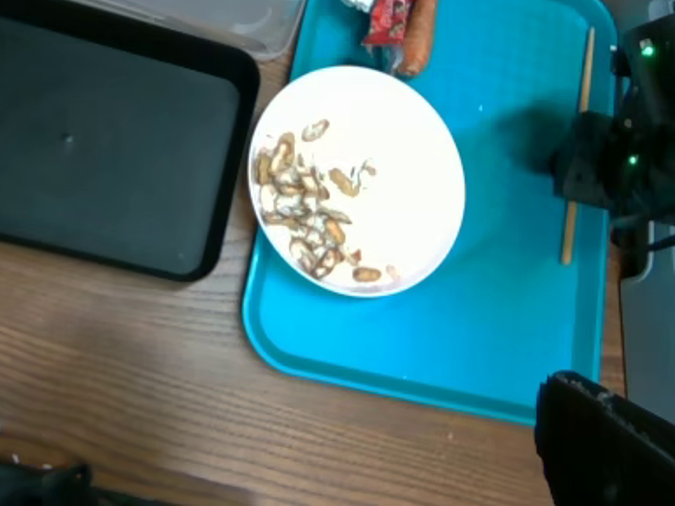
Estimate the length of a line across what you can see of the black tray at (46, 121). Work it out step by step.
True size ≈ 18.9 cm
Edges: (14, 240), (70, 3)
Size in the image = √((70 − 14)² + (240 − 3)²) = 244 px
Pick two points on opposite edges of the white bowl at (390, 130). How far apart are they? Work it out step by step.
True size ≈ 18.4 cm
Edges: (355, 67), (355, 295)
Size in the image = 295 − 67 = 228 px
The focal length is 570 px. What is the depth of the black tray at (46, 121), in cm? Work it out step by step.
Distance = focal length × true size ÷ size in the image = 570 × 18.9 ÷ 244 = 44.2 cm
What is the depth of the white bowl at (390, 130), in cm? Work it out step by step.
Distance = focal length × true size ÷ size in the image = 570 × 18.4 ÷ 228 = 46.0 cm
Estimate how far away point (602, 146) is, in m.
0.413
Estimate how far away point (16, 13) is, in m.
0.450
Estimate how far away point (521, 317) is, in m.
0.481
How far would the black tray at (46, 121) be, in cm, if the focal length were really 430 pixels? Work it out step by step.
Distance = focal length × true size ÷ size in the image = 430 × 18.9 ÷ 244 = 33.3 cm
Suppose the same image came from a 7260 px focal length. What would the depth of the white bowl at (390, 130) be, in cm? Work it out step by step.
Distance = focal length × true size ÷ size in the image = 7260 × 18.4 ÷ 228 = 585.9 cm
